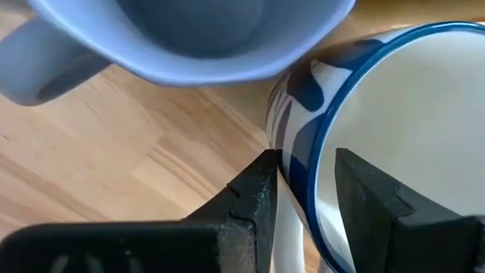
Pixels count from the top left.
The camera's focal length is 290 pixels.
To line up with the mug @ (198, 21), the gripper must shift left.
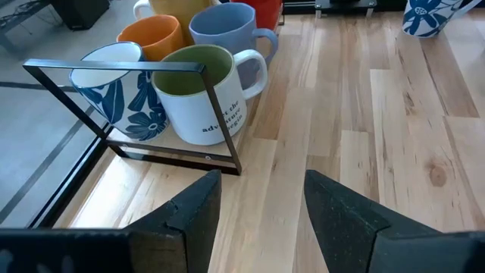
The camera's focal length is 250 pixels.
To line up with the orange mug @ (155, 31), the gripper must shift left.
